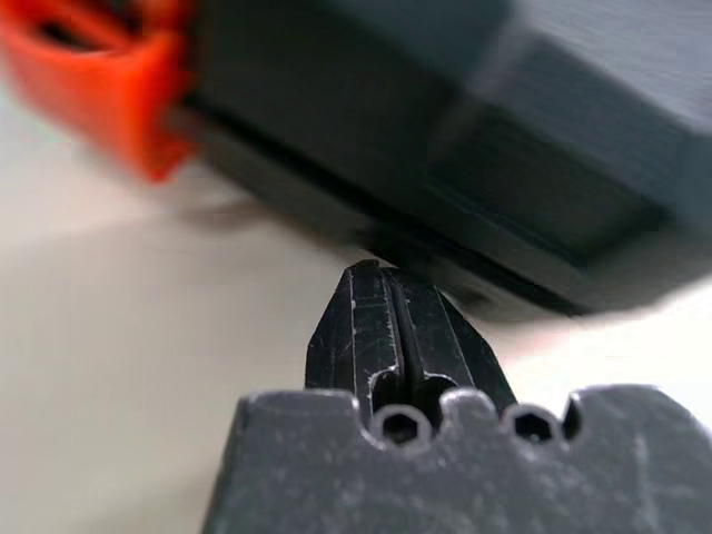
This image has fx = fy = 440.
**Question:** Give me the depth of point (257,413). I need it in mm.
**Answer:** Its depth is about 52 millimeters.

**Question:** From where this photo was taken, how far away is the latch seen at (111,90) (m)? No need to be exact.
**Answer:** 0.07 meters.

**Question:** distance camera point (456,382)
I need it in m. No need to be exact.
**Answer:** 0.06 meters.

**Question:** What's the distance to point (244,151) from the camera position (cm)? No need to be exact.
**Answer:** Roughly 7 centimeters.

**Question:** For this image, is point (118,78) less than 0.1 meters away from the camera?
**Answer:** Yes.

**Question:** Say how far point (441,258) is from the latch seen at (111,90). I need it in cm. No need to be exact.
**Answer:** Approximately 6 centimeters.

